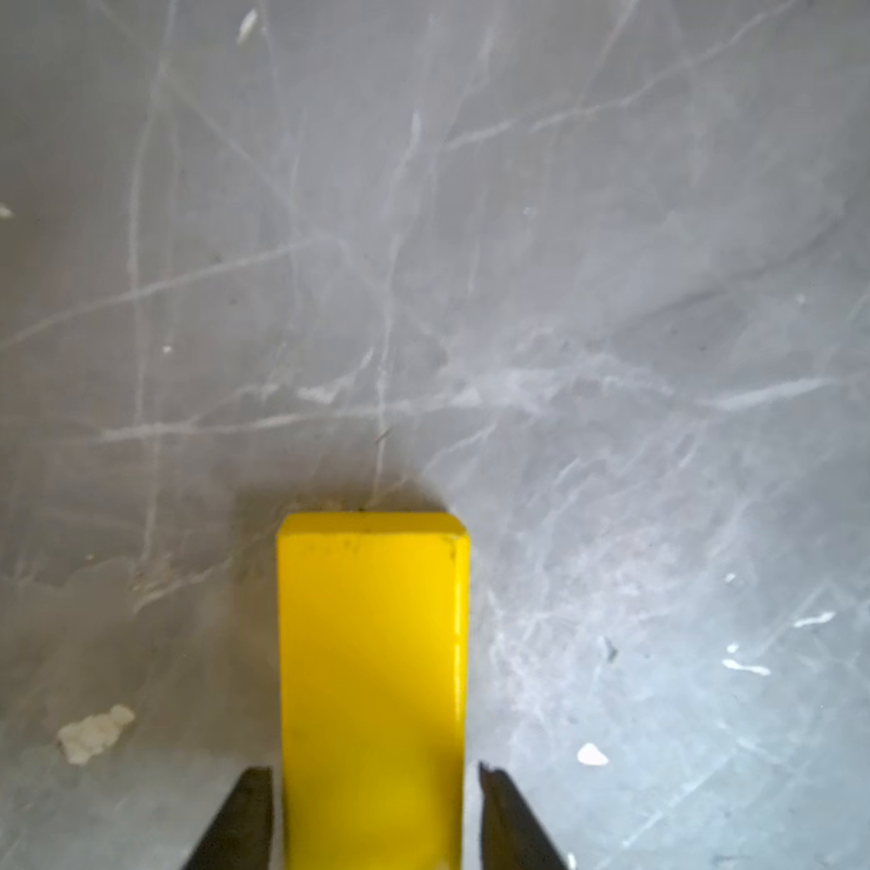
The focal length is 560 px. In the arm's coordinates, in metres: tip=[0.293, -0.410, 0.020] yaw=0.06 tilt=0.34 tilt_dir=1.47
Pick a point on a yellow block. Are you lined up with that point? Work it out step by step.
Yellow block: at (371, 650)
Spot straight below the gripper: (365, 801)
Offset right in the picture ≈ 0.001 m
Offset up in the picture ≈ 0.028 m
Picture right, in the arm's axes = (cos(yaw), sin(yaw)) = (cos(0.06), sin(0.06)) = (0.998, 0.060)
Picture up, in the arm's axes = (-sin(yaw), cos(yaw)) = (-0.060, 0.998)
Move = offset right × picture right + offset up × picture up = 0.001 × (0.998, 0.060) + 0.028 × (-0.060, 0.998) = (-0.001, 0.028) m
New position = tip + move = (0.293, -0.410) + (-0.001, 0.028) = (0.292, -0.382) m
Length of the move = √((-0.001)² + 0.028²) = 0.028 m
Lined up (within 0.02 m)? 0.028 ≥ 0.02, so no
